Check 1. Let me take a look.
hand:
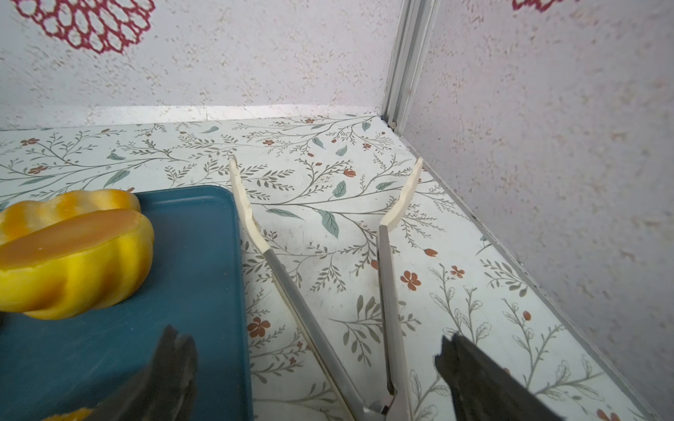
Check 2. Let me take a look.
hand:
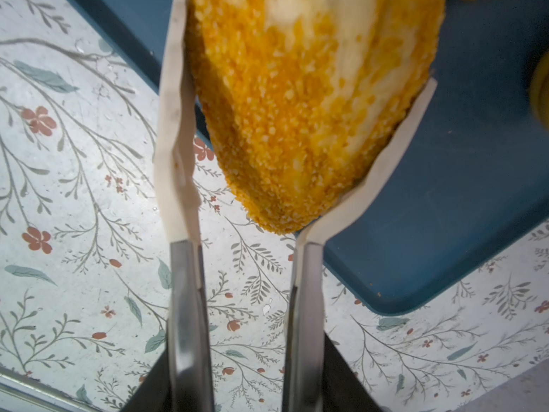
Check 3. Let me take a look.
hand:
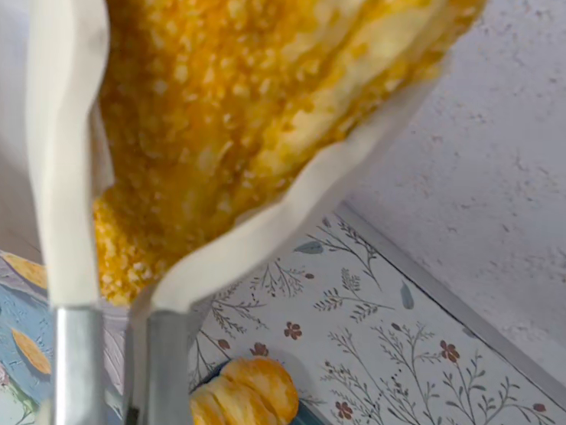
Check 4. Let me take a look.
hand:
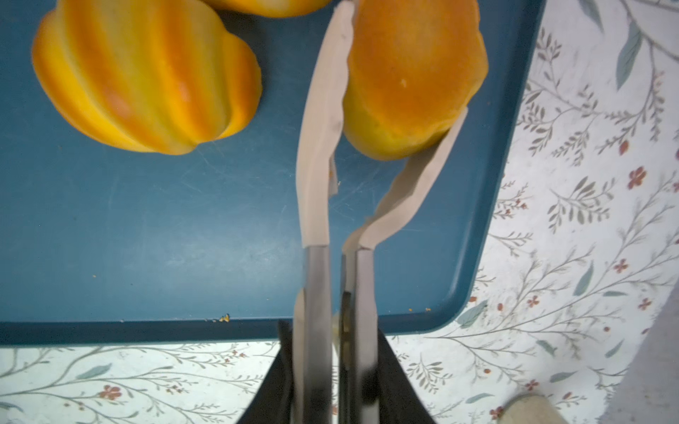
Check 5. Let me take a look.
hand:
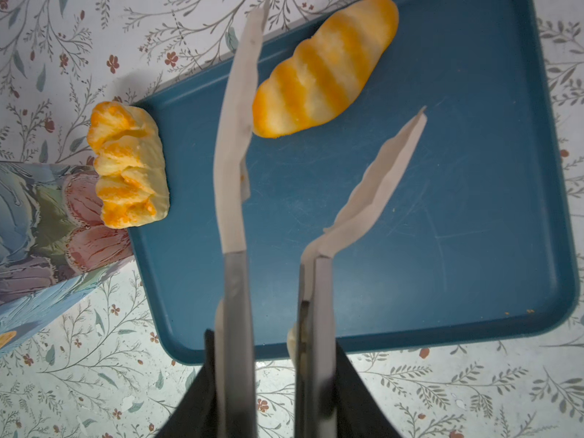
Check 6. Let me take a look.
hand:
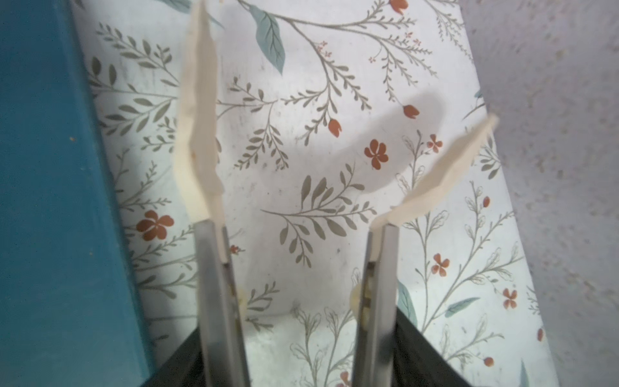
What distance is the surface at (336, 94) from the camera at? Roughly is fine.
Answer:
The surface at (336, 94) has a depth from the camera of 13 cm.
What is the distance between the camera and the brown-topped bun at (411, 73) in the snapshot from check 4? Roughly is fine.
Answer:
The range from the camera to the brown-topped bun at (411, 73) in the snapshot from check 4 is 9 cm.
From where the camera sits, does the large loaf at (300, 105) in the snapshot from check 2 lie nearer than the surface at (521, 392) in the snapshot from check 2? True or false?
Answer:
true
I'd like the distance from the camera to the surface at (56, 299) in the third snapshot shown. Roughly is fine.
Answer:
The photo places the surface at (56, 299) in the third snapshot shown at a depth of 6 cm.
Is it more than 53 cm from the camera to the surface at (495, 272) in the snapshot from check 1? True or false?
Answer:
false
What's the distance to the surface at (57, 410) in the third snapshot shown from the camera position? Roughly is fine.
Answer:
The depth of the surface at (57, 410) in the third snapshot shown is 6 cm.
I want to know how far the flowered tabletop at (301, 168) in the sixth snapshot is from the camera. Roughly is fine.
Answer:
The distance from the camera to the flowered tabletop at (301, 168) in the sixth snapshot is 12 cm.
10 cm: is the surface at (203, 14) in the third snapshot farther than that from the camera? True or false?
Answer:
false
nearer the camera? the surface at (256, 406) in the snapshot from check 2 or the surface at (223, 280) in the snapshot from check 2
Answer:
Looking at the surface at (256, 406) in the snapshot from check 2 and the surface at (223, 280) in the snapshot from check 2, the camera sits closer to the surface at (223, 280) in the snapshot from check 2.
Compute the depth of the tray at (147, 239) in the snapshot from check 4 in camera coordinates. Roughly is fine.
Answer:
The camera's distance to the tray at (147, 239) in the snapshot from check 4 comes out to 15 cm.
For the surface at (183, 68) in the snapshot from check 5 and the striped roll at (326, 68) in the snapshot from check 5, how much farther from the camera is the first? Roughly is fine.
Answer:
The depth offset of the surface at (183, 68) in the snapshot from check 5 relative to the striped roll at (326, 68) in the snapshot from check 5 is 6 cm.
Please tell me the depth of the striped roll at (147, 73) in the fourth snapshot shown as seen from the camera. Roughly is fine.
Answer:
The striped roll at (147, 73) in the fourth snapshot shown lies at roughly 9 cm from the camera.
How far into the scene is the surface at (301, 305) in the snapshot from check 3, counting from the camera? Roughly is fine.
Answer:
The photo places the surface at (301, 305) in the snapshot from check 3 at a depth of 52 cm.
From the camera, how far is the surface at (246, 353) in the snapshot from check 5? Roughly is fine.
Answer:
The surface at (246, 353) in the snapshot from check 5 has a depth from the camera of 7 cm.
